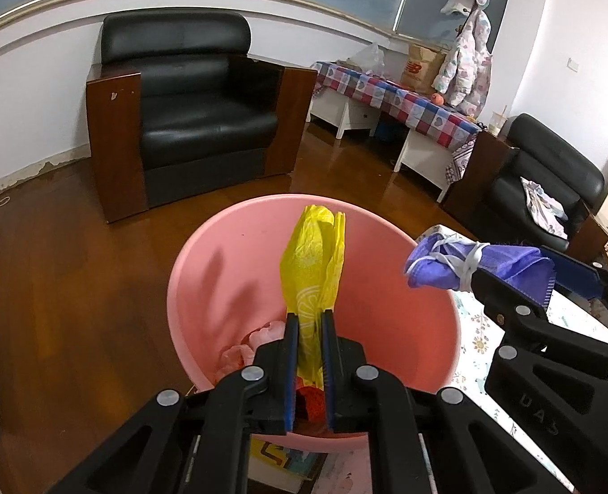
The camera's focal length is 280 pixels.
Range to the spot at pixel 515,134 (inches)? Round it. I'd estimate 53 in.
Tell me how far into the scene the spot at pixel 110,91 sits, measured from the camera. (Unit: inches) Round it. Approximately 22 in.
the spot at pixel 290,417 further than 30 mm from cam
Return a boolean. true
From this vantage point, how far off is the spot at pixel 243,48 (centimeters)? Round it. The spot at pixel 243,48 sits about 119 cm away.
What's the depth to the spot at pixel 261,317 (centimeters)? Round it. 37 cm or so.
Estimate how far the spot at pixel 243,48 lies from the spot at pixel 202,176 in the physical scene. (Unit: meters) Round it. 0.82 m or so.
